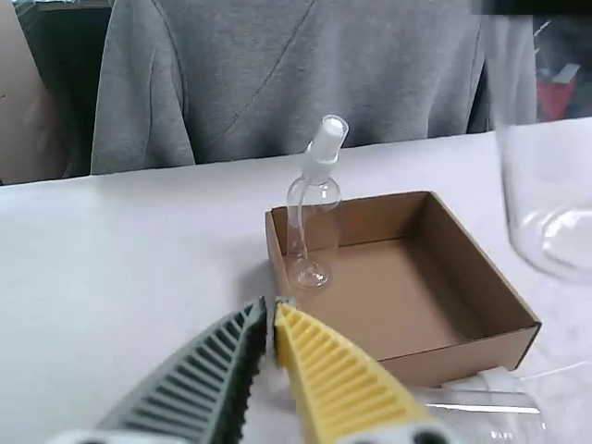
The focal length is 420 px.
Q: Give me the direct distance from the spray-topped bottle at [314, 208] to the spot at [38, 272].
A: Approximately 28.1 cm.
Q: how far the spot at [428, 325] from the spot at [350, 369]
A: Approximately 29.3 cm.
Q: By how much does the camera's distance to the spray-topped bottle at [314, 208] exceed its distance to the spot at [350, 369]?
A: Approximately 25.0 cm.
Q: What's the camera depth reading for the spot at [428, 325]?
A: Approximately 36.6 cm.
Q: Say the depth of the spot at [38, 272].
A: Approximately 41.0 cm.
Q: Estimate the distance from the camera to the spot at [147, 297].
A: Approximately 37.7 cm.
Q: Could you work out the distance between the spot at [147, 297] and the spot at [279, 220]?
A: Approximately 14.0 cm.
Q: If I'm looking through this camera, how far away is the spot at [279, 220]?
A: Approximately 40.5 cm.
